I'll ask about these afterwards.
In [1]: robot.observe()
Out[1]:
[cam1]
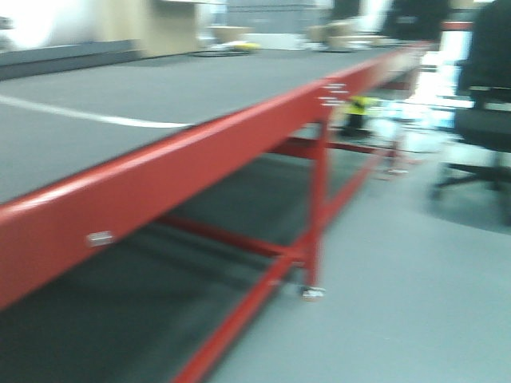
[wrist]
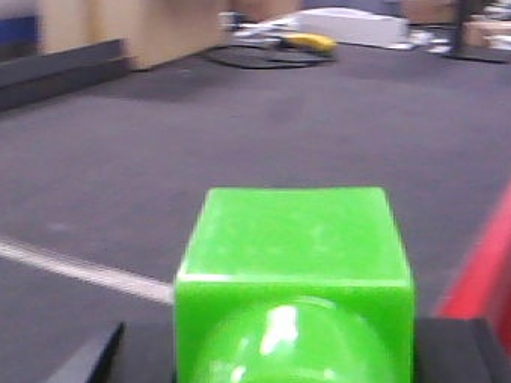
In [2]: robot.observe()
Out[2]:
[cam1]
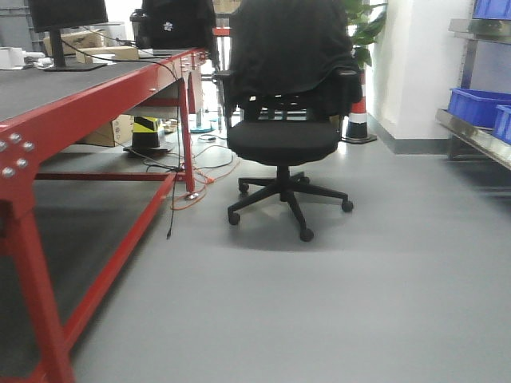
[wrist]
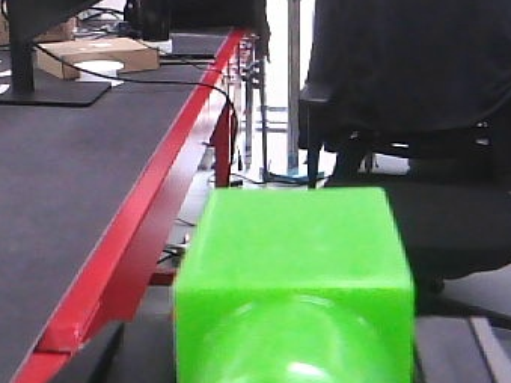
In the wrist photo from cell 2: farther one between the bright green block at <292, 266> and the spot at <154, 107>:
the spot at <154, 107>
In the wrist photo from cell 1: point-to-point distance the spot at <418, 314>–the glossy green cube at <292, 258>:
638 millimeters
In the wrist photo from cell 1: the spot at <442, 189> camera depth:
1045 millimeters
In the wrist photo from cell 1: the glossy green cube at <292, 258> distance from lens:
101 millimeters
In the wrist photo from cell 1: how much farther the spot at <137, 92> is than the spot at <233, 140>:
301 millimeters
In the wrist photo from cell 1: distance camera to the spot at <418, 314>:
711 millimeters
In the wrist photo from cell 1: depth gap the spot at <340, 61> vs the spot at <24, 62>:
537 millimeters
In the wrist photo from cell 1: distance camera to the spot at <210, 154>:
1164 millimeters
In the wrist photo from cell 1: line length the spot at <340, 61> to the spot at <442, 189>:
955 millimeters
